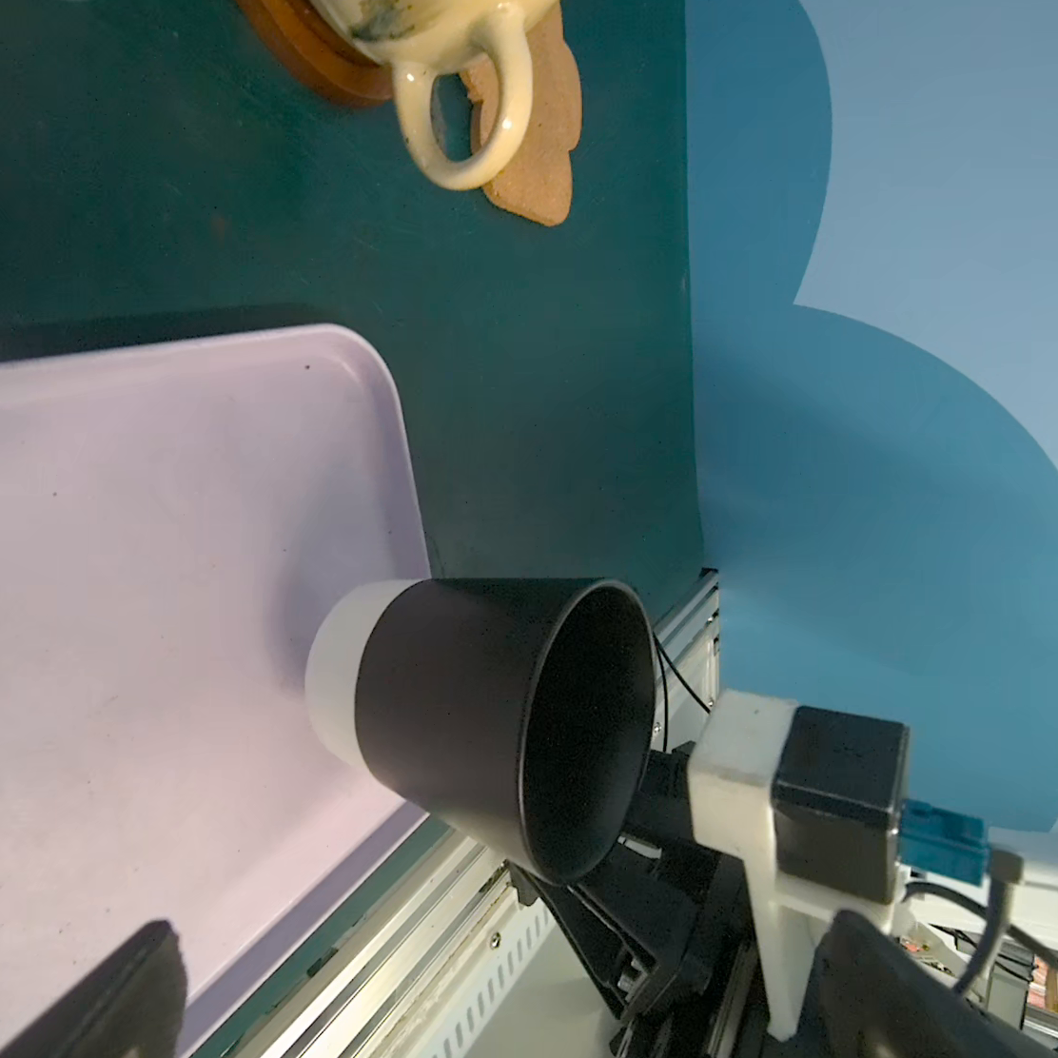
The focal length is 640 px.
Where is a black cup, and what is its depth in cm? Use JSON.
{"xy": [449, 727], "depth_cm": 19.3}
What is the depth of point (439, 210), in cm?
30.5
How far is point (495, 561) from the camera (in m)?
0.371
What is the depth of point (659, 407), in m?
0.533
